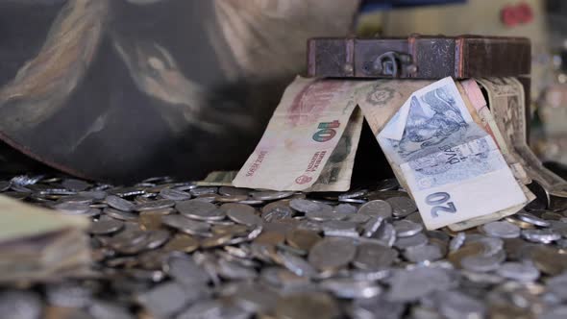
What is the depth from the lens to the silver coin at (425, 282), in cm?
66.1
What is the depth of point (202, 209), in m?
0.744
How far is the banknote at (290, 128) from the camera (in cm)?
80.4
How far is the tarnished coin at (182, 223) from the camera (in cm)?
72.0
